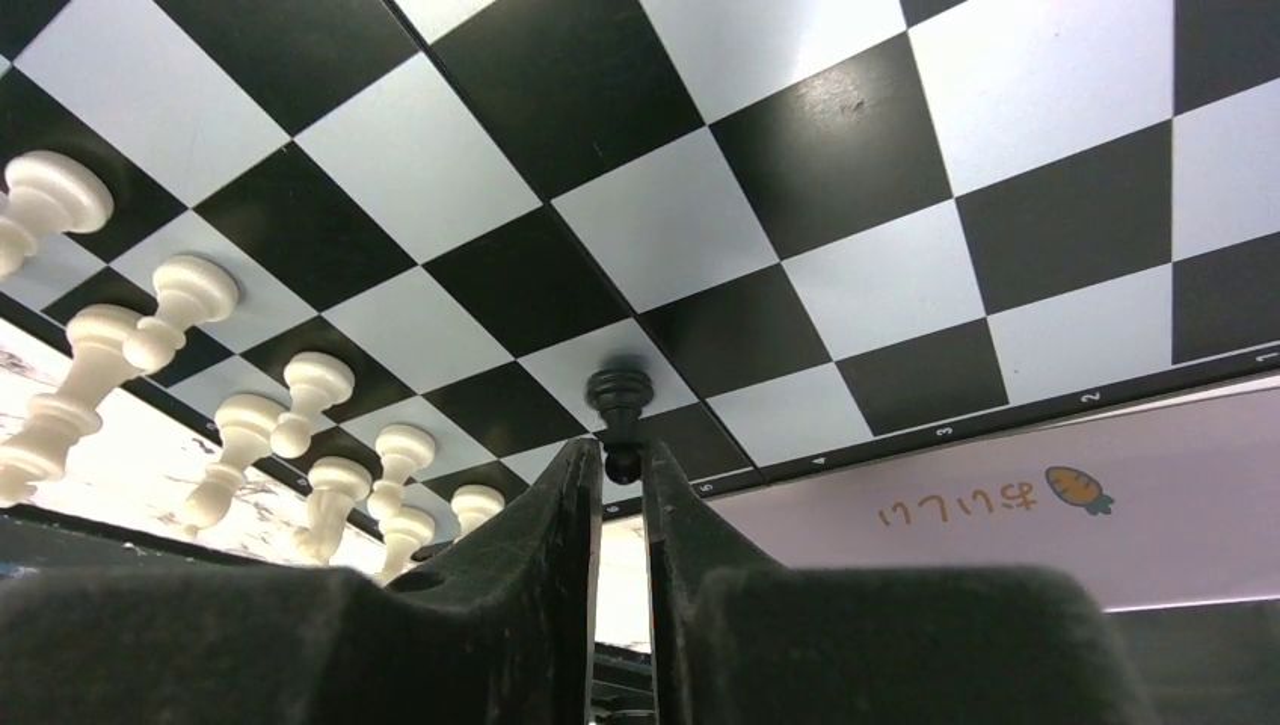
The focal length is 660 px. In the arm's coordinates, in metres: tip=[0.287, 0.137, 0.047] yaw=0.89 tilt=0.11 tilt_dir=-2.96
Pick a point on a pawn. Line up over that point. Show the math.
Pawn: at (317, 376)
Going straight down, the gripper lands at: (623, 427)
Error right in the image ≈ -0.072 m
Error up in the image ≈ 0.008 m
Image right, in the arm's axes = (cos(yaw), sin(yaw)) = (cos(0.89), sin(0.89)) = (0.629, 0.777)
Image up, in the arm's axes = (-sin(yaw), cos(yaw)) = (-0.777, 0.629)
Move = error right × image right + error up × image up = -0.072 × (0.629, 0.777) + 0.008 × (-0.777, 0.629) = (-0.052, -0.051) m
Target = tip + move = (0.287, 0.137) + (-0.052, -0.051) = (0.235, 0.086) m
Distance to move = √((-0.052)² + (-0.051)²) = 0.073 m
Lined up already (within 0.02 m)? 0.073 ≥ 0.02, so no
